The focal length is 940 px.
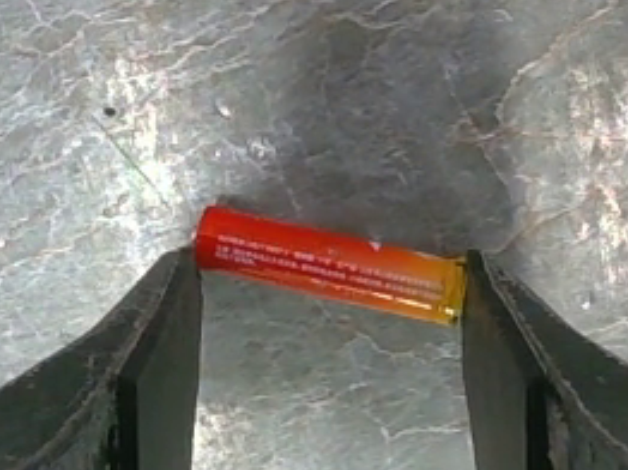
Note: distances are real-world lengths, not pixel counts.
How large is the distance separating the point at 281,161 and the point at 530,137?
1.57 inches

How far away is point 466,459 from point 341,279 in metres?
0.040

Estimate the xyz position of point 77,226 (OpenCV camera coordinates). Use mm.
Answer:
(-39, -2, 157)

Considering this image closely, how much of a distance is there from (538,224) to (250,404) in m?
0.057

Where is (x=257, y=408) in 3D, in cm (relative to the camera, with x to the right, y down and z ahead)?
(-0.9, 2.9, 16.2)

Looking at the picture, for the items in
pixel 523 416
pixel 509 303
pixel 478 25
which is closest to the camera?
pixel 523 416

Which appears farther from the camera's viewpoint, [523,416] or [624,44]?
[624,44]

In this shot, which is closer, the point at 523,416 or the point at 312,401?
the point at 523,416

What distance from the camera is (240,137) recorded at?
0.494 feet

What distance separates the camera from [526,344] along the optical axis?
10.7 centimetres

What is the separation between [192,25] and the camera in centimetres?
14.7

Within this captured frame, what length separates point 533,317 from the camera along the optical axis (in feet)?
0.378

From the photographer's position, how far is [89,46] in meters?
0.149

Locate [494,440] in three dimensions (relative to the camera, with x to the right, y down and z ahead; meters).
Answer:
(0.023, 0.026, 0.120)

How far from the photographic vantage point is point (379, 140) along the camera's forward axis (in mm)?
149

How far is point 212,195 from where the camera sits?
0.504 feet

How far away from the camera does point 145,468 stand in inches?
4.06

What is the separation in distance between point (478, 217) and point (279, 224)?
0.105ft

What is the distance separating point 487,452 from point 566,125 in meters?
0.053

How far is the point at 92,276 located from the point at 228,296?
0.076 feet

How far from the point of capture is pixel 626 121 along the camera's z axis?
0.144 meters

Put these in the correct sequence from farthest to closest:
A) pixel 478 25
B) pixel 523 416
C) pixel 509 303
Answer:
pixel 478 25, pixel 509 303, pixel 523 416
